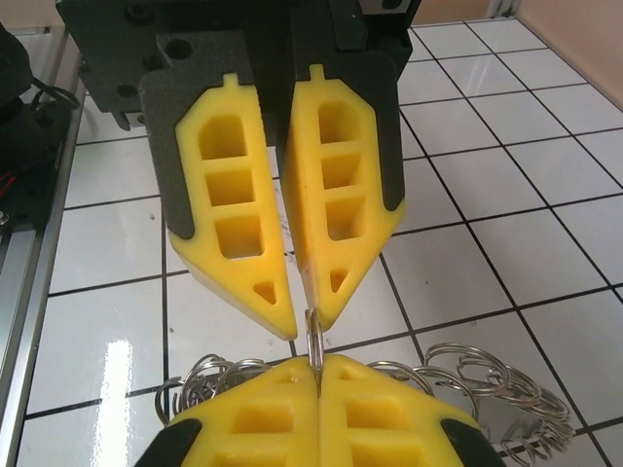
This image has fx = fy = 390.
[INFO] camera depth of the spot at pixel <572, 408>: 29.0 cm
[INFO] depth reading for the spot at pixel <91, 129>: 45.8 cm
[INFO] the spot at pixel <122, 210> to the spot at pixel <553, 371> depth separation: 8.2 cm
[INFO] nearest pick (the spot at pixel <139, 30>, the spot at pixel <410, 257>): the spot at pixel <139, 30>
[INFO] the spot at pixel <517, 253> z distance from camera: 37.3 cm
